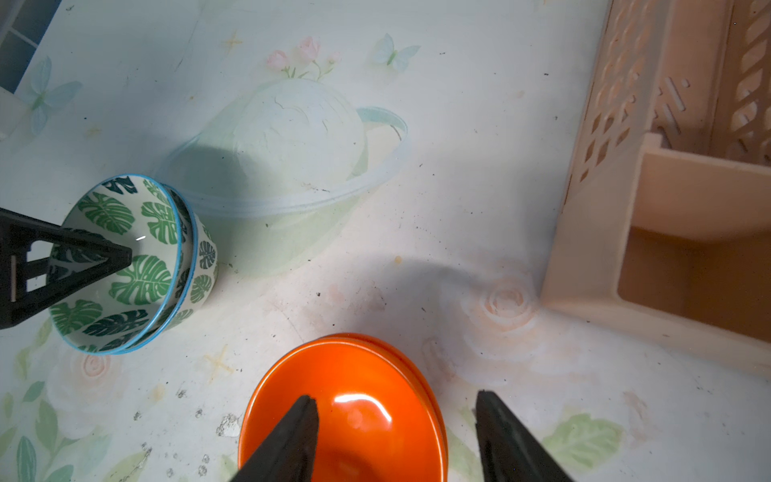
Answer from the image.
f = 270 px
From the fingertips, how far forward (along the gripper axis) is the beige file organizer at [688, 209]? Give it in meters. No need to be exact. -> 0.07 m
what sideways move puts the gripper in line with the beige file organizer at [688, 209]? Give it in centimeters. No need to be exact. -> 16 cm right
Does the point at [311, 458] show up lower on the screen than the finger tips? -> yes
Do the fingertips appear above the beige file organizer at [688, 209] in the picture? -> no
